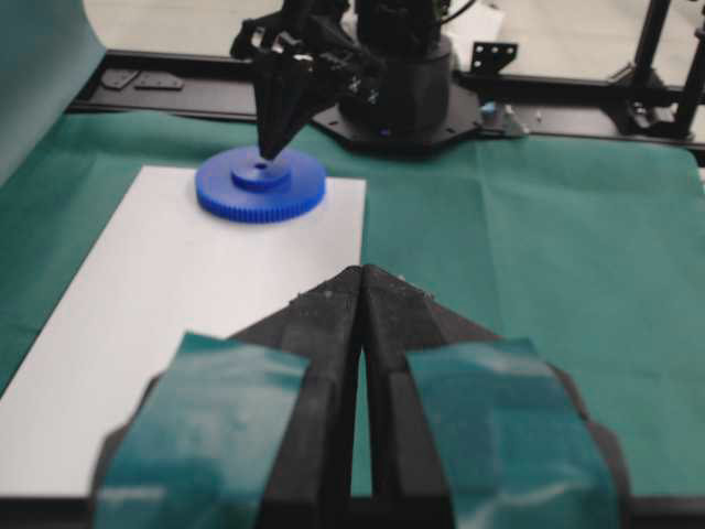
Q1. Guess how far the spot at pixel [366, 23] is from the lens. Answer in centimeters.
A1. Maybe 65.5 cm.

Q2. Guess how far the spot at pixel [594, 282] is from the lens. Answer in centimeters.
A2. Maybe 52.0 cm.

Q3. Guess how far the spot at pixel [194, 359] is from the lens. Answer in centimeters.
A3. Maybe 8.5 cm.

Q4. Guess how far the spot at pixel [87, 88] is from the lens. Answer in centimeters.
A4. Maybe 78.2 cm.

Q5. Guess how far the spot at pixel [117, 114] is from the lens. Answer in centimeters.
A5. Maybe 69.9 cm.

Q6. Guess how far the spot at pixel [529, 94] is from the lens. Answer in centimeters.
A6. Maybe 79.3 cm.

